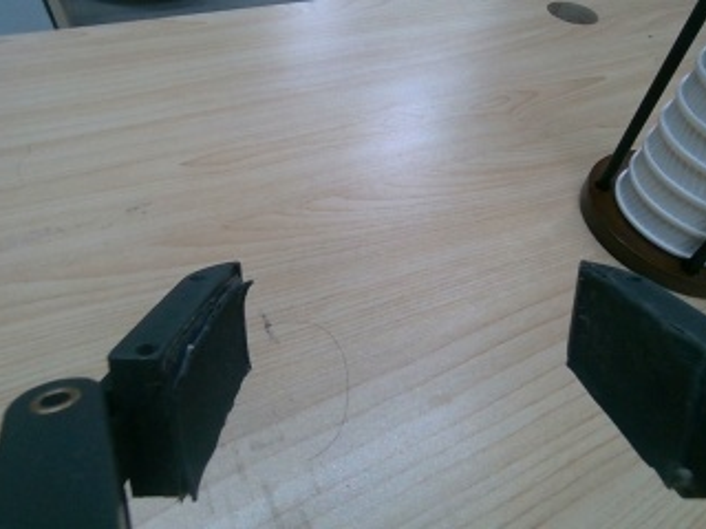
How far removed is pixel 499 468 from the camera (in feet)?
0.57

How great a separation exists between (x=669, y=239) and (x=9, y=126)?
0.36m

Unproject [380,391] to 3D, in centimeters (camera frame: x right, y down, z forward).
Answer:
(1.1, 5.0, 18.9)

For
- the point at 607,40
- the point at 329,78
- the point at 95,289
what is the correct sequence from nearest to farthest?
the point at 95,289
the point at 329,78
the point at 607,40

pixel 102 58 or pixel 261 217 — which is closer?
pixel 261 217

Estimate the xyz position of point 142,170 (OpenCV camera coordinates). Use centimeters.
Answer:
(-11.3, -5.0, 25.7)

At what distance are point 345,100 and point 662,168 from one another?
0.19 meters

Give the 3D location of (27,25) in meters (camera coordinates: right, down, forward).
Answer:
(-0.811, -0.597, 1.183)

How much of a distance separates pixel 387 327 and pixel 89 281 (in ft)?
0.43

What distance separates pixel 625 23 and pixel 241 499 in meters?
0.51

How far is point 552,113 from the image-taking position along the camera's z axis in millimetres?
331

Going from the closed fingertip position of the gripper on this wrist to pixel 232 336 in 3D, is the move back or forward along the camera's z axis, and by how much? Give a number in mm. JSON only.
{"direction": "back", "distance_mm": 22}

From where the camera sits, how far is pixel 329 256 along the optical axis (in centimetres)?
23.0

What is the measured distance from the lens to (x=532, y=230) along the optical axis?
0.837ft

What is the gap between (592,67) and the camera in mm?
381

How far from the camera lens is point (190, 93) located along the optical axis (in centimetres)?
30.8

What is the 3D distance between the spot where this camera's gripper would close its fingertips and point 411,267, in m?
0.12

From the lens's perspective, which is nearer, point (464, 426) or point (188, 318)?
point (188, 318)

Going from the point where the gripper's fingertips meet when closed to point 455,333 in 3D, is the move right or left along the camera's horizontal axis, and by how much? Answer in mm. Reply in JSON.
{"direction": "right", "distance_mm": 34}

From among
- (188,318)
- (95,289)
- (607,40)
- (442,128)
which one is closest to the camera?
(188,318)

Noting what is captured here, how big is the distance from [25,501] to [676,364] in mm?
84

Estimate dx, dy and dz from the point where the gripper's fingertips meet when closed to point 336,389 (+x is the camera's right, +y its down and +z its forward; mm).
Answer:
(-18, 43, 76)

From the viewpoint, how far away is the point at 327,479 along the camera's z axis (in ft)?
0.55

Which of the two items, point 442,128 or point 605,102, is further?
point 605,102

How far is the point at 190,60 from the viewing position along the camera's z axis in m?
0.33

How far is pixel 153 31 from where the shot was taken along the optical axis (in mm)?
356

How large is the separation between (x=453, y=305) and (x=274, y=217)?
0.10 m
